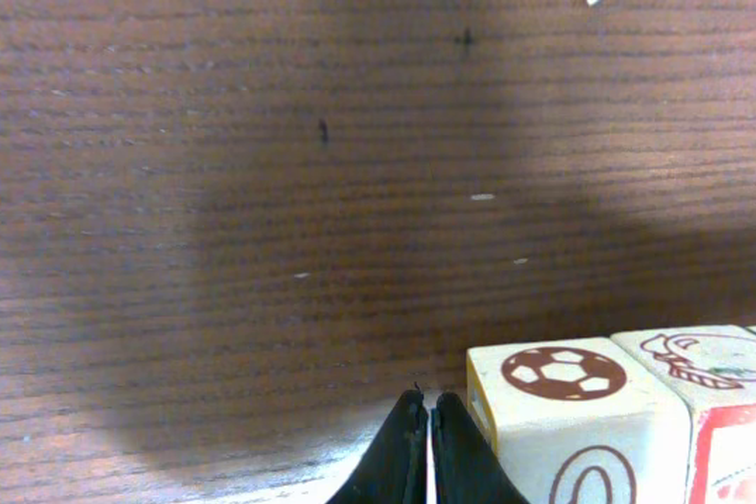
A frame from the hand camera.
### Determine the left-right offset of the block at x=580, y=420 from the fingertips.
Roughly 0.026 metres right for the block at x=580, y=420.

